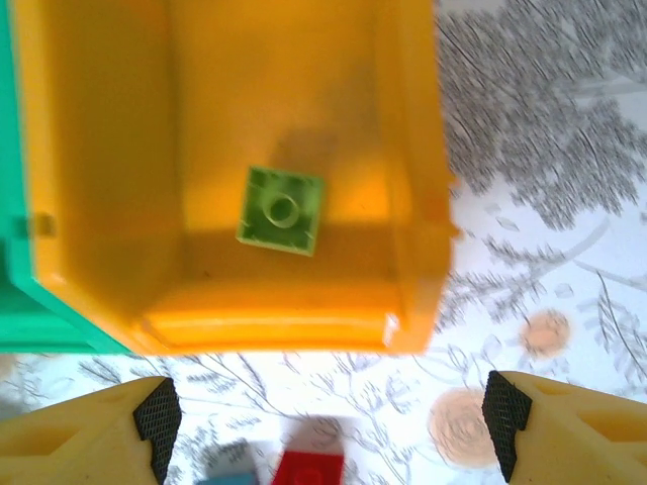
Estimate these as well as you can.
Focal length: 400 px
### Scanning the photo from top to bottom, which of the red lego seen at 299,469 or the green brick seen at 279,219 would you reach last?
the red lego

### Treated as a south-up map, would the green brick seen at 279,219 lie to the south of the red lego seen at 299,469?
yes

